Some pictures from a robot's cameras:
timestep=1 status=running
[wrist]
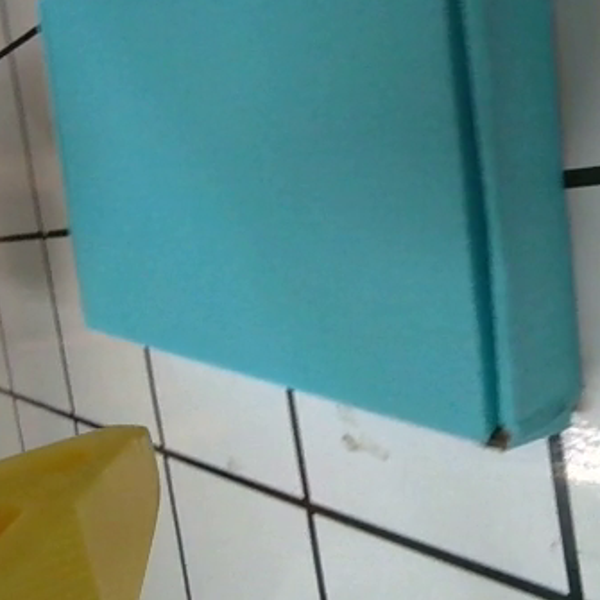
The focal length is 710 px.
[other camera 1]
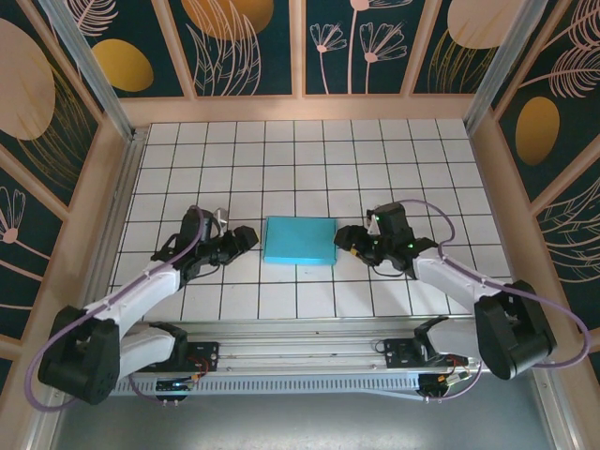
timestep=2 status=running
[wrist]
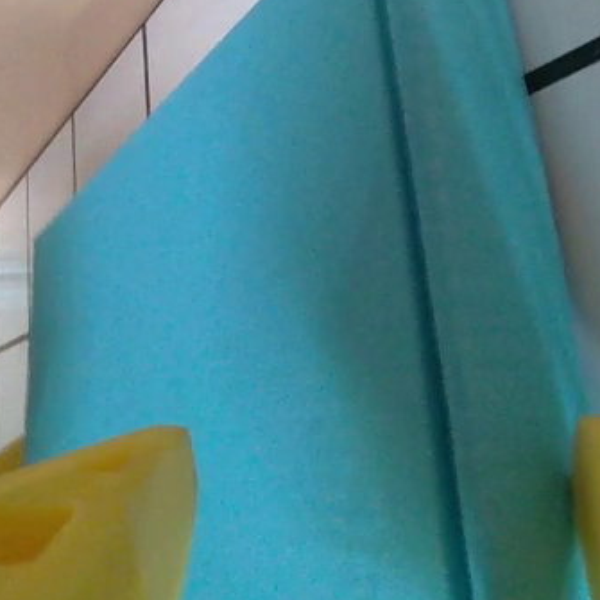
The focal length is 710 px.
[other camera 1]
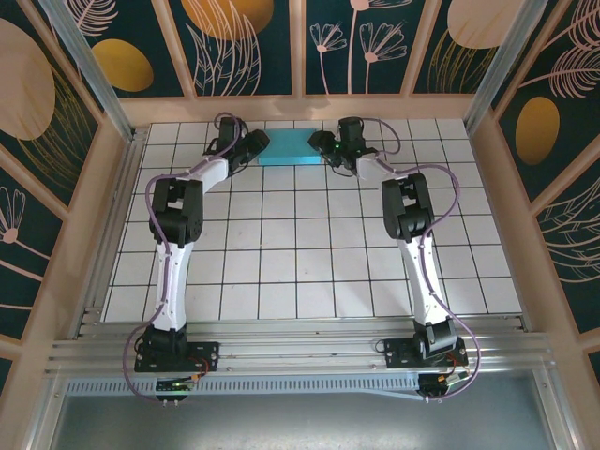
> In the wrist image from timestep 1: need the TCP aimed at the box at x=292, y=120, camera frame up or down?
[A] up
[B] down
A
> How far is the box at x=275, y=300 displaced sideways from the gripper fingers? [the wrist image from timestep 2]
Left 1.9 cm.
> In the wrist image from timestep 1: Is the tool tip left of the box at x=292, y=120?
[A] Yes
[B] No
B
